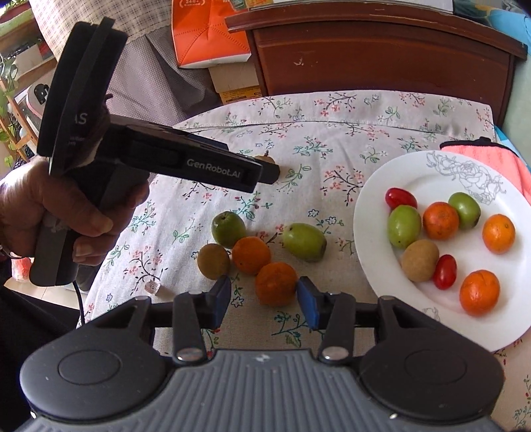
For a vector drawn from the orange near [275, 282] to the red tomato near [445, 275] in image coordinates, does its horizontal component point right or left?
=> Right
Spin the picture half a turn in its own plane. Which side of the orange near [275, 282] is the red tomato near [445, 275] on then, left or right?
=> Left
